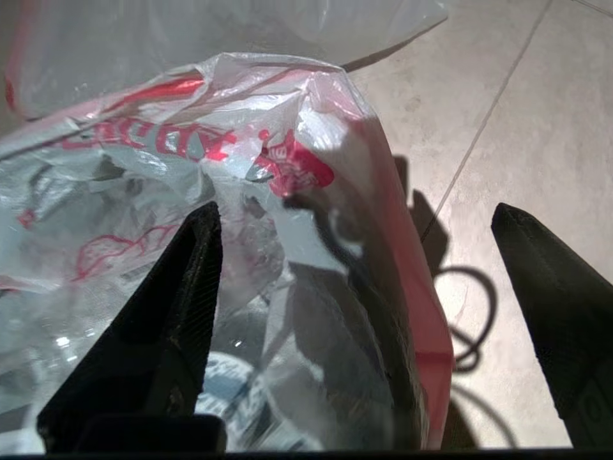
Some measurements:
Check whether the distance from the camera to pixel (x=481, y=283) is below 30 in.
yes
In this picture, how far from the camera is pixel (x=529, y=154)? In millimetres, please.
381 mm
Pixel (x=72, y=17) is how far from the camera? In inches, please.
19.9 in
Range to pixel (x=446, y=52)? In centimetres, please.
39.6 cm
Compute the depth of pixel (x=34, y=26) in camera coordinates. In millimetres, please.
531 mm
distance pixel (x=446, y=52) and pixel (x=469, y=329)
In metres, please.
0.275 m
